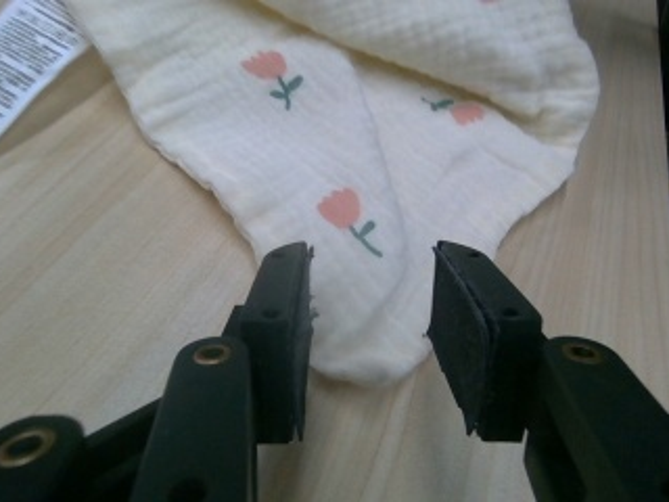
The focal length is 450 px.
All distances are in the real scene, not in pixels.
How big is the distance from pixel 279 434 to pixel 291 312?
0.020 m

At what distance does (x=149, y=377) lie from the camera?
0.377 ft

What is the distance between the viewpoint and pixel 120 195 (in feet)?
0.473

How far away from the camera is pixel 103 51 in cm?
16.2

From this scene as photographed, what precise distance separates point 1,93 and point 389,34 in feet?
0.484

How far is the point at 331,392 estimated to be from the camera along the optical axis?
12.3 cm

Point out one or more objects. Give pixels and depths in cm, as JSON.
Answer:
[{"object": "cloth", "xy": [304, 157], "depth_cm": 15.8}]

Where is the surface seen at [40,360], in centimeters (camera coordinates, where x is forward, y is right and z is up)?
(11.2, -7.4, -2.8)

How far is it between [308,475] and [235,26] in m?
0.166

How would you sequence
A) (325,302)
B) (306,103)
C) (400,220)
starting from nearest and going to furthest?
(325,302), (400,220), (306,103)

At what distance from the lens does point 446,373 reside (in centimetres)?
9.1

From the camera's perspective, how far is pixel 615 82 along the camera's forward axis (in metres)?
0.256

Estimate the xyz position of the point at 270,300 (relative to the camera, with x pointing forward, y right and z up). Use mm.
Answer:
(78, -11, -8)

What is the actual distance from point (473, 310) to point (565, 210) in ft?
0.430

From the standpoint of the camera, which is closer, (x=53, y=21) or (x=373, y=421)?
(x=373, y=421)

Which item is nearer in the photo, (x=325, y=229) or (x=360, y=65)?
(x=325, y=229)

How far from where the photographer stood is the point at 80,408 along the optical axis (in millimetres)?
108

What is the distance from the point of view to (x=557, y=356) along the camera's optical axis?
0.068m
